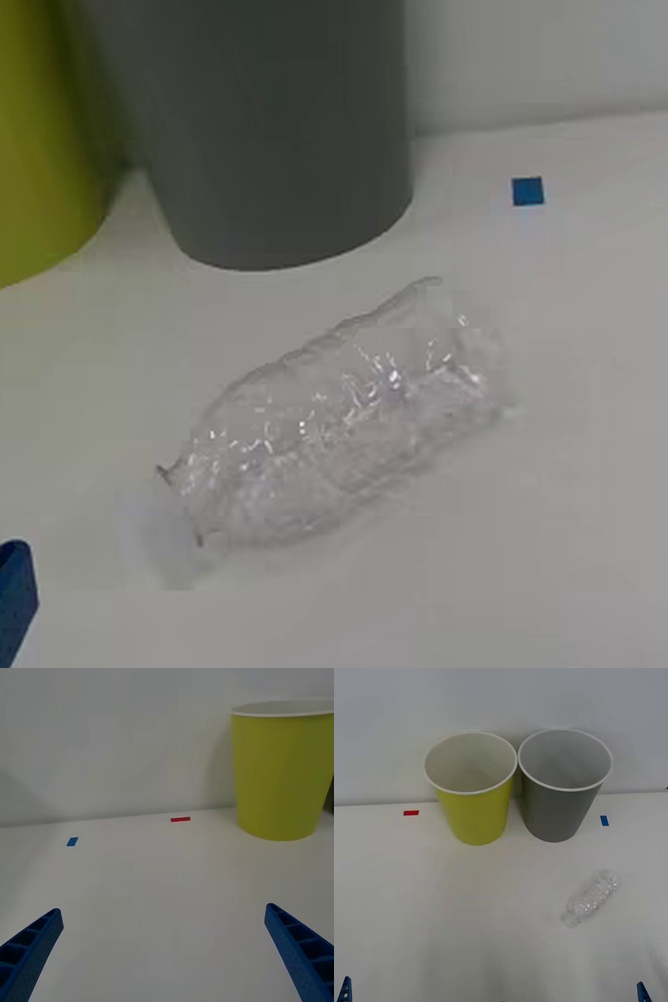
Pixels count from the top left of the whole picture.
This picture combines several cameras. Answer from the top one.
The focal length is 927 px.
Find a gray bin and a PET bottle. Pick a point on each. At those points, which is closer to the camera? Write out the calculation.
Gray bin: pixel (261, 57), depth ≈ 46.0 cm
PET bottle: pixel (343, 420), depth ≈ 36.9 cm
Compare the depths: 36.9 < 46.0
Closer: PET bottle
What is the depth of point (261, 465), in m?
0.343
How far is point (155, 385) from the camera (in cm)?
45.4
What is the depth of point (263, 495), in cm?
34.8
